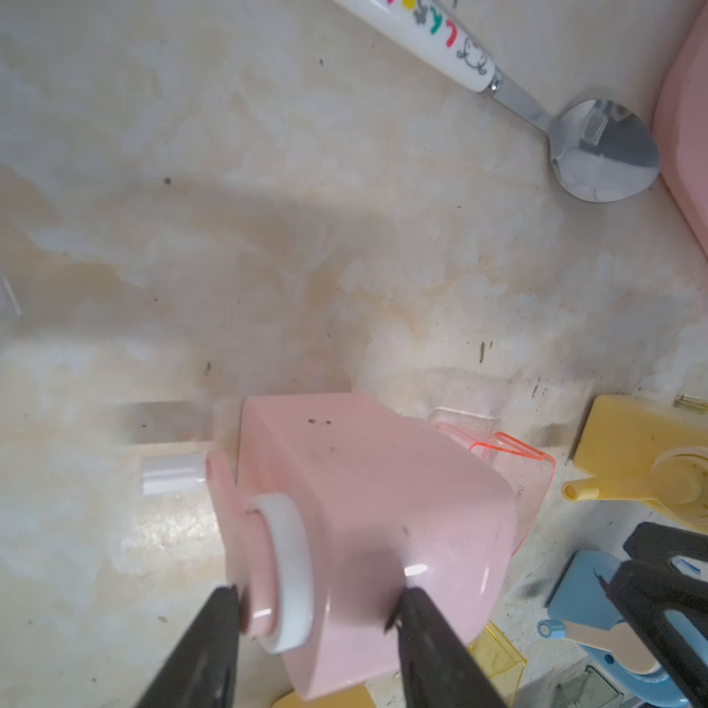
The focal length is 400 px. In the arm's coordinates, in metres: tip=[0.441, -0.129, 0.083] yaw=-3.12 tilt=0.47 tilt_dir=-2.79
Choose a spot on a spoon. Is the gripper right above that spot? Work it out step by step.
Spoon: at (603, 146)
Where the gripper would land: (302, 589)
Gap right in the image ≈ 0.166 m
Gap up in the image ≈ 0.107 m
Image right, in the arm's axes = (cos(yaw), sin(yaw)) = (cos(-3.12), sin(-3.12)) = (-1.000, -0.022)
Image up, in the arm's axes = (-sin(yaw), cos(yaw)) = (0.022, -1.000)
Move = gap right · image right + gap up · image up = 0.166 · (-1.000, -0.022) + 0.107 · (0.022, -1.000) = (-0.164, -0.111) m
New position = tip + move = (0.441, -0.129) + (-0.164, -0.111) = (0.277, -0.240) m
Length of the move = √((-0.164)² + (-0.111)²) = 0.198 m
Lined up (within 0.02 m)? 0.198 ≥ 0.02, so no
